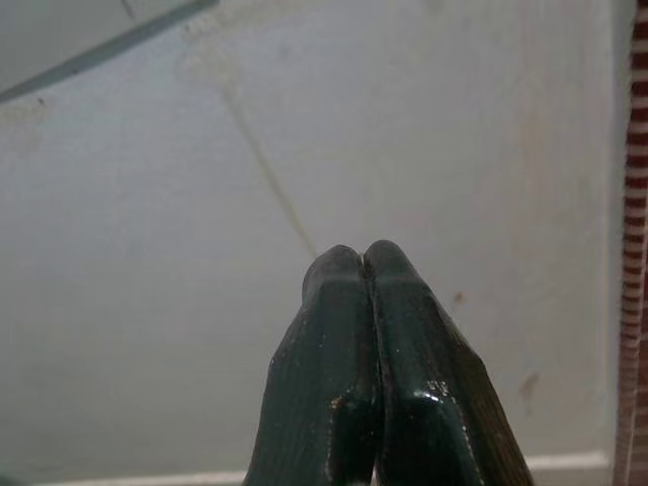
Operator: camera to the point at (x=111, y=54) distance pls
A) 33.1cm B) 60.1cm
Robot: A) 33.1cm
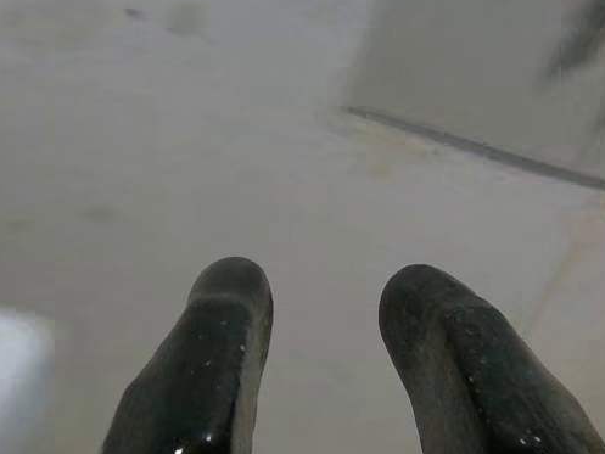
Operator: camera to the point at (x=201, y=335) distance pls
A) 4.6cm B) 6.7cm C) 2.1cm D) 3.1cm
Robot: B) 6.7cm
